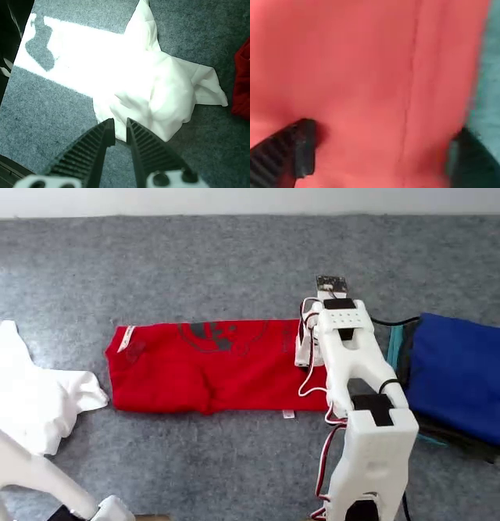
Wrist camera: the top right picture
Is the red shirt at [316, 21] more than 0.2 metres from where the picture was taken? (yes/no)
no
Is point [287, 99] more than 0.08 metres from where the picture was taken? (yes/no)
yes
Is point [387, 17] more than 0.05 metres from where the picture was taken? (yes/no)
yes
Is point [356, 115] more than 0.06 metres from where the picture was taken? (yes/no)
yes
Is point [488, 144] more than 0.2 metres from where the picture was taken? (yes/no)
no
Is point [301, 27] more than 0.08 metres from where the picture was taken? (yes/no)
yes
